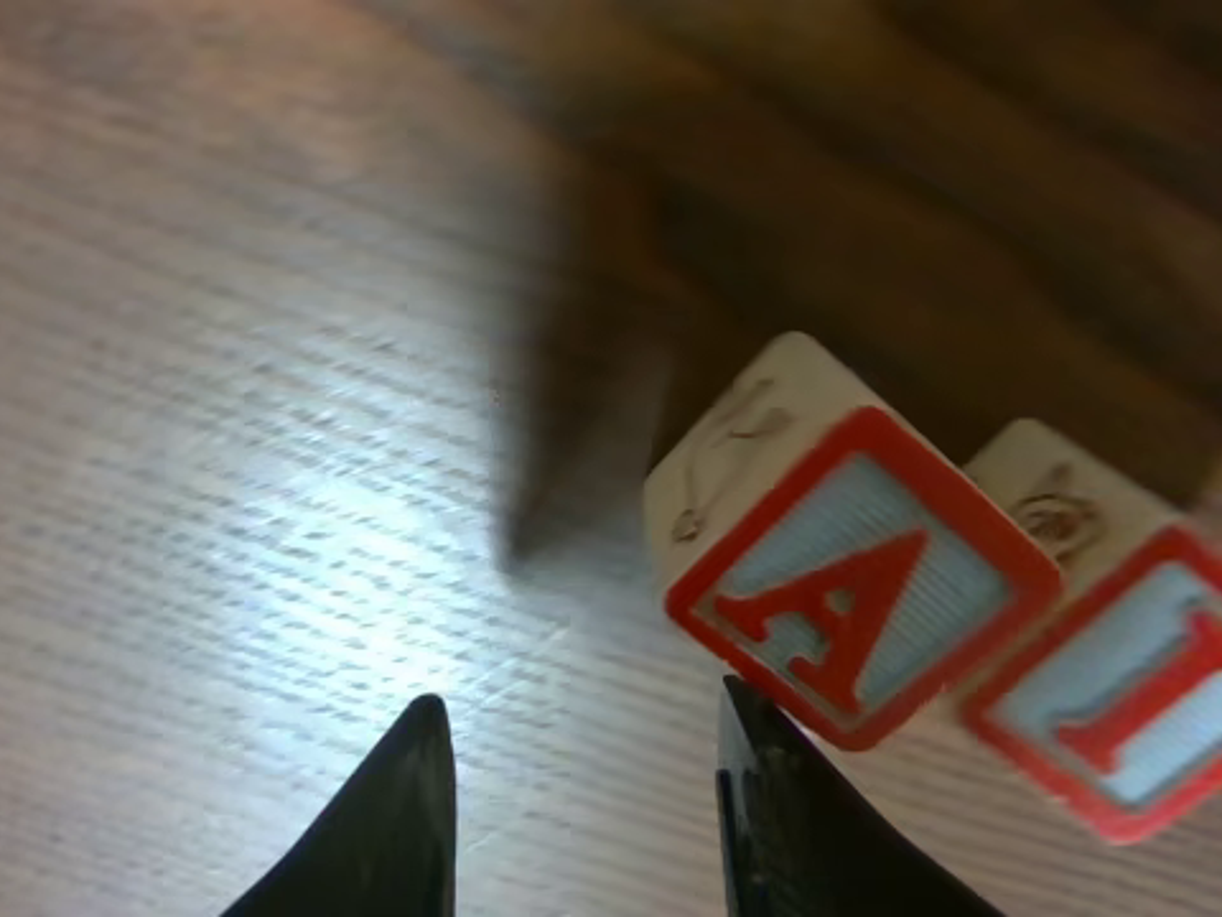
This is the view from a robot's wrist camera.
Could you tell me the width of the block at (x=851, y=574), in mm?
~29 millimeters
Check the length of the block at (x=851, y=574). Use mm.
~40 millimeters
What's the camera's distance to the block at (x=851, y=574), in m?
~0.080 meters
